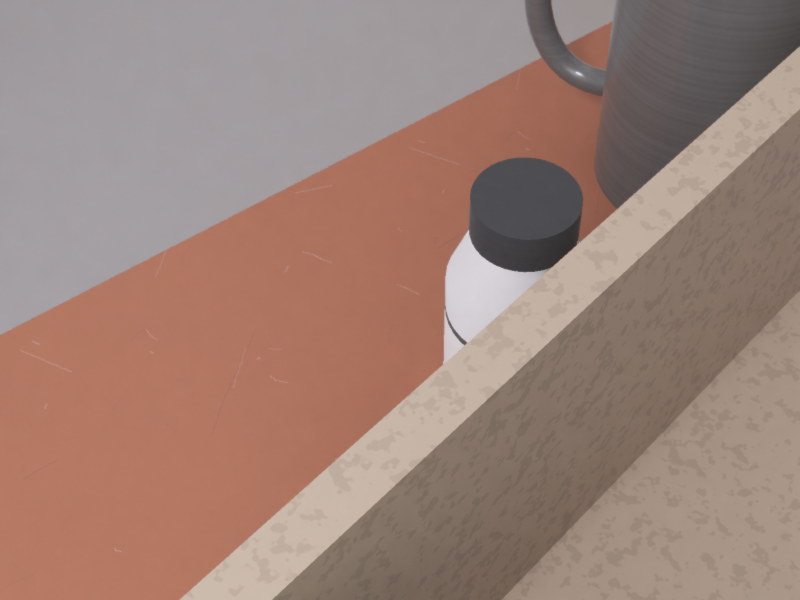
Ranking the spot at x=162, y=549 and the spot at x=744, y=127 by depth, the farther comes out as the spot at x=162, y=549.
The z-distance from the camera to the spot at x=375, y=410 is 45.5 centimetres.
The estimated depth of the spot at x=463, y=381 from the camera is 31.4 centimetres.
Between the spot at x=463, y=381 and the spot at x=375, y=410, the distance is 14.3 centimetres.
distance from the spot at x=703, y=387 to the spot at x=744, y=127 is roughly 11.5 centimetres
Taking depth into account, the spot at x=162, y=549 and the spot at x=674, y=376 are 16.5 centimetres apart.
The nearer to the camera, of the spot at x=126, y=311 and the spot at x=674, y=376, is the spot at x=674, y=376.
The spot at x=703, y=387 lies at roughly 45.3 centimetres from the camera.
